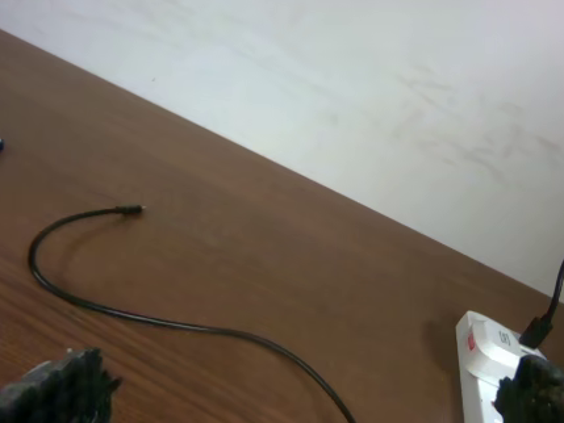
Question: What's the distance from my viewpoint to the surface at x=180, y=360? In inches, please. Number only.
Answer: 11.7

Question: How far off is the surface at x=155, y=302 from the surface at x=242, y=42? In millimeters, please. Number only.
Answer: 404

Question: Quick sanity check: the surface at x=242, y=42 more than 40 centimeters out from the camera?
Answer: Yes.

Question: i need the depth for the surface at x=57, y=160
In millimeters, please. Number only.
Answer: 447

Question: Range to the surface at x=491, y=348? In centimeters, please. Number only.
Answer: 34.4

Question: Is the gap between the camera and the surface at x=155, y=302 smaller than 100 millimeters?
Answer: No.

